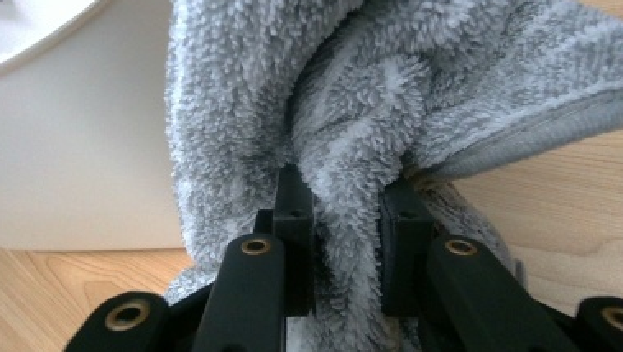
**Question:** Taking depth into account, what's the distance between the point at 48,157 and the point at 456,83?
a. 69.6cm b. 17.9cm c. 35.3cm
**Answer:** b

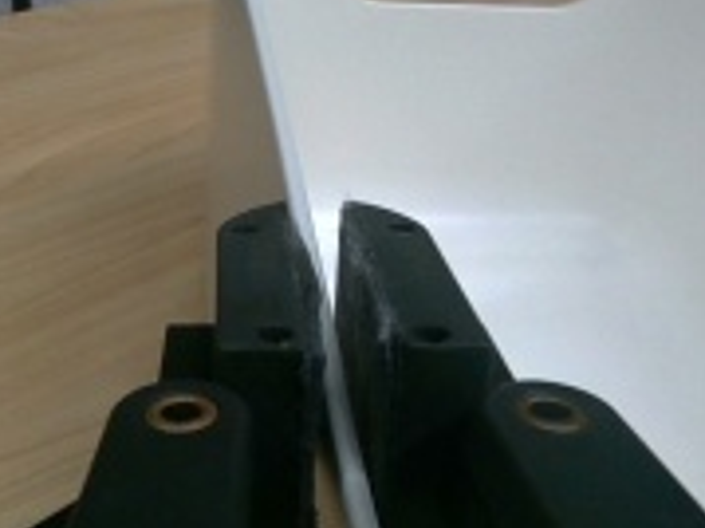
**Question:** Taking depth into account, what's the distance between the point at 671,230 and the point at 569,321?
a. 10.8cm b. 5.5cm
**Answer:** b

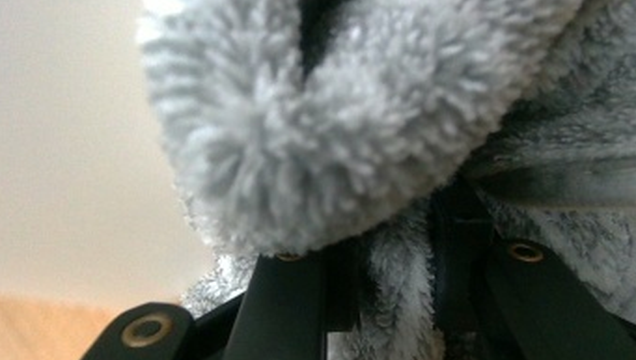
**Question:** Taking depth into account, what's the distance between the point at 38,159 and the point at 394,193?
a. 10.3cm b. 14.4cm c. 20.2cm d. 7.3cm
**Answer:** c

